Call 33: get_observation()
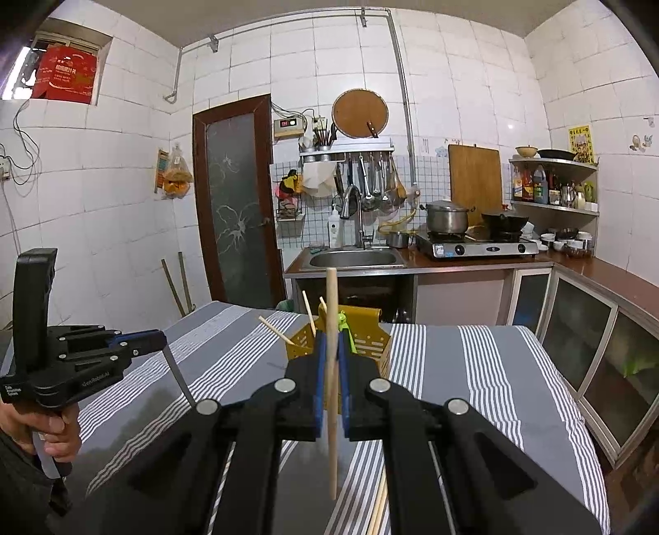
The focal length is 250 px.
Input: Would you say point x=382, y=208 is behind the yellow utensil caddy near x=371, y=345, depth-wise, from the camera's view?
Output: Yes
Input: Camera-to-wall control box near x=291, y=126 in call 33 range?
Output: 1.46 m
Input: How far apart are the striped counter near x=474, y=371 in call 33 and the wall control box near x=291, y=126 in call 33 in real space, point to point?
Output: 1.65 m
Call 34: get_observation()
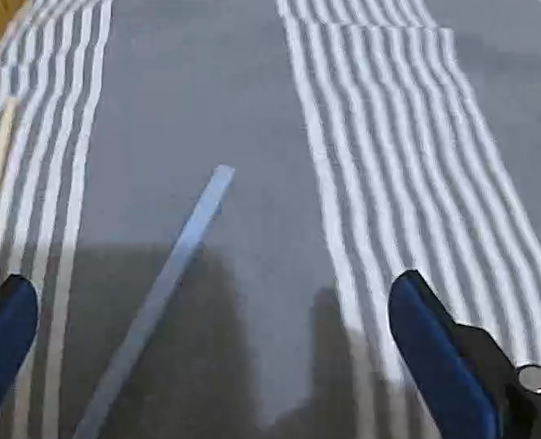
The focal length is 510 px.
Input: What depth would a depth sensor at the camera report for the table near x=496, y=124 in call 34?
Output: 0.21 m
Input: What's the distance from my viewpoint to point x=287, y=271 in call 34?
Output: 0.17 m
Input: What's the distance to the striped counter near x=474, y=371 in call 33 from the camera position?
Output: 0.42 m
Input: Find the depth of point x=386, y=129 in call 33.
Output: 1.46 m
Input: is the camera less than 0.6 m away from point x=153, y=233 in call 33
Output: No
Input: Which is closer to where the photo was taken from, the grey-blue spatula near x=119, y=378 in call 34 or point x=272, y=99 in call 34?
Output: The grey-blue spatula near x=119, y=378 in call 34
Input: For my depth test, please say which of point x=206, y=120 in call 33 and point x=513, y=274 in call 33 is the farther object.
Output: Point x=206, y=120 in call 33
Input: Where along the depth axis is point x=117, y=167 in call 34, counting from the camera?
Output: 0.19 m
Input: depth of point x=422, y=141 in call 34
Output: 0.20 m
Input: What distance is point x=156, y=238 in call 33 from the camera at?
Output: 1.53 m
